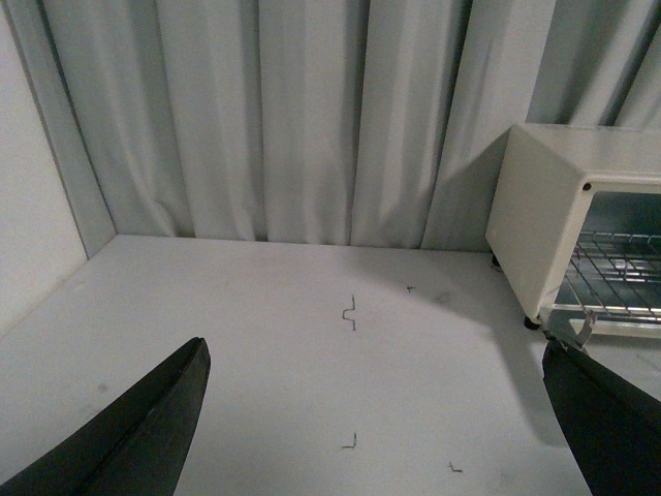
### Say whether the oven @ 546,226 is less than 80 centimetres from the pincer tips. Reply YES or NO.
YES

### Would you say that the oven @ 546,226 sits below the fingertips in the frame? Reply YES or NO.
NO

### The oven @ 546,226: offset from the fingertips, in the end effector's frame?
right: 22.5 centimetres; down: 12.6 centimetres; forward: 32.0 centimetres

